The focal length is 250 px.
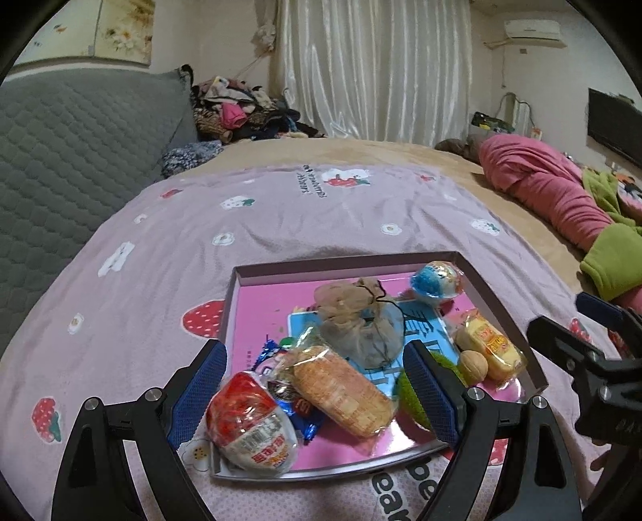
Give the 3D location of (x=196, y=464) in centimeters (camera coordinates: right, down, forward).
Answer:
(-9.6, 15.1, 13.7)

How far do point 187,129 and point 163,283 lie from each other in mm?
1275

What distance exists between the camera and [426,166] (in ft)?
2.723

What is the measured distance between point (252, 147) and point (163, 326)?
3.715ft

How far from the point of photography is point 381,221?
419mm

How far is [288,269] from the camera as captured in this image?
298mm

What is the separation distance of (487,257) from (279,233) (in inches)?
13.83

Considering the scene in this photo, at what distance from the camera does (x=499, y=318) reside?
23.5cm

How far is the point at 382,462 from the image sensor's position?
0.480 ft

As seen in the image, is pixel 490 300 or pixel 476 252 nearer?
pixel 490 300

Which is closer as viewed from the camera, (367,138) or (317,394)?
(317,394)

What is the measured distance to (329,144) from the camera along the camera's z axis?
113.0 centimetres

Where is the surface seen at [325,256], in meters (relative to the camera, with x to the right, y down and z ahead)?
(0.011, -0.024, 0.333)

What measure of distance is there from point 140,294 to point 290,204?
1.044ft

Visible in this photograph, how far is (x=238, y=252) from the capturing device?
0.346 metres

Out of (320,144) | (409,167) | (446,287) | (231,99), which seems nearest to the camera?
(446,287)

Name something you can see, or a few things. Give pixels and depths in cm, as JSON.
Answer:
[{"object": "walnut", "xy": [474, 363], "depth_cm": 18.2}, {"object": "yellow cake packet", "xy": [490, 345], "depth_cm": 19.4}, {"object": "shallow pink tray", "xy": [241, 305], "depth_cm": 27.4}, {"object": "wrapped cracker pack", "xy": [341, 393], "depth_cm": 16.0}, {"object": "red-and-white snack packet", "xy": [251, 433], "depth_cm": 12.4}, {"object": "foil egg", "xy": [437, 279], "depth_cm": 24.7}]

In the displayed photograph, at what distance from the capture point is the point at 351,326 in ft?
0.718
